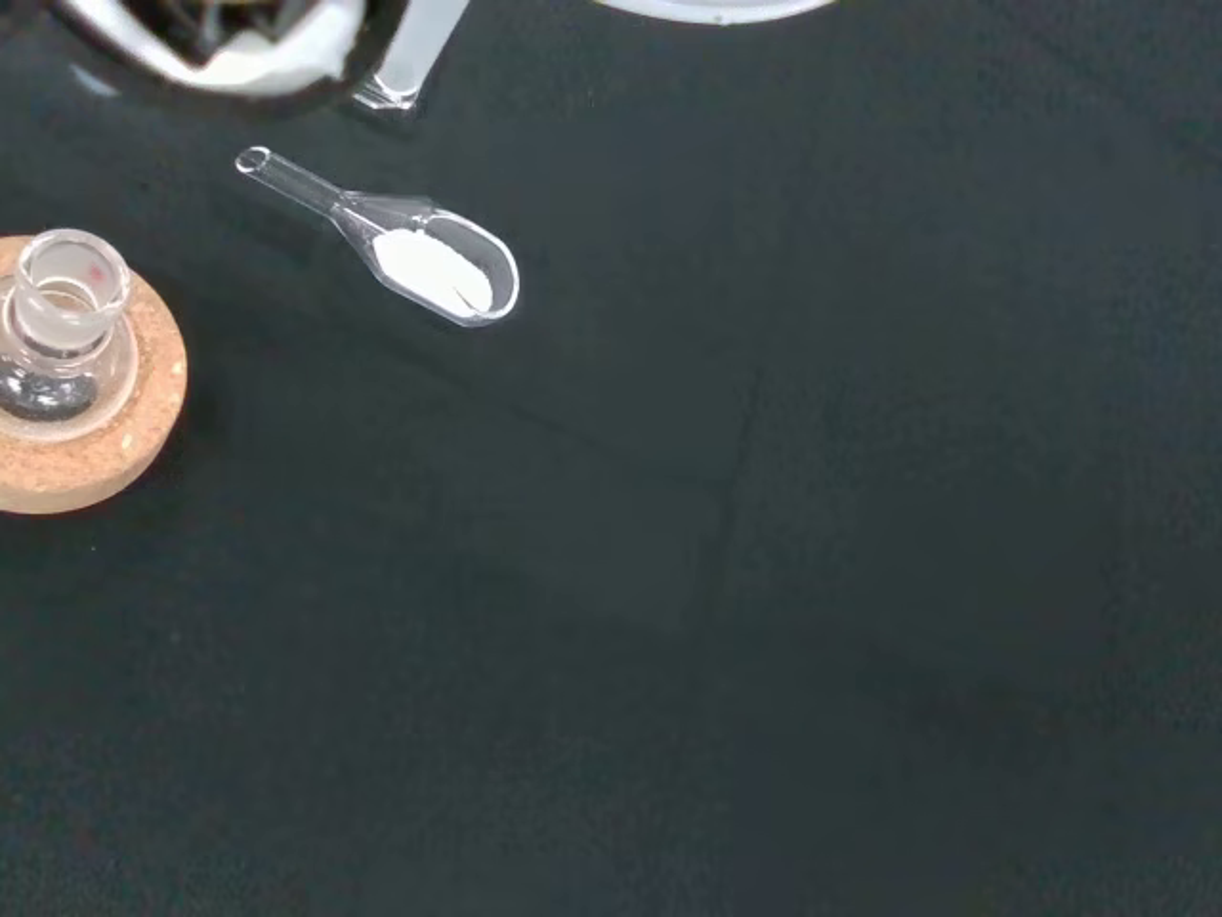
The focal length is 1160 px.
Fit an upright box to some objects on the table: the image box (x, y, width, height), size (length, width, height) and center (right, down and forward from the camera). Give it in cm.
clear glass scoop: [235, 147, 284, 180], [10.6, 3.1, 1.9], [-8.3, -8.1, 42.3] cm

